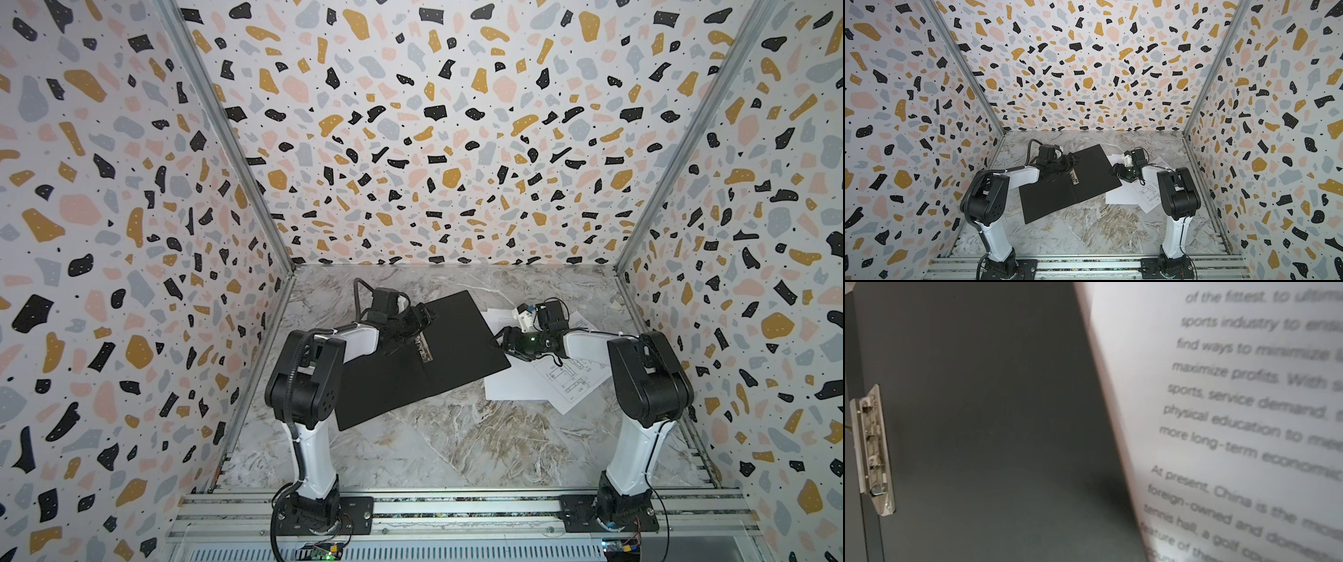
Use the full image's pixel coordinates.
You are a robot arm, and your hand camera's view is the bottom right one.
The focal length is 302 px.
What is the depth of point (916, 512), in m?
0.21
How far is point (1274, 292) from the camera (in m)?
0.08
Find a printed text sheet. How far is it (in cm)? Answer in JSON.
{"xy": [1302, 392], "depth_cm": 7.4}
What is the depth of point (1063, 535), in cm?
12.4
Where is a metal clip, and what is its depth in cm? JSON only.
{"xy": [873, 448], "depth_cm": 24.3}
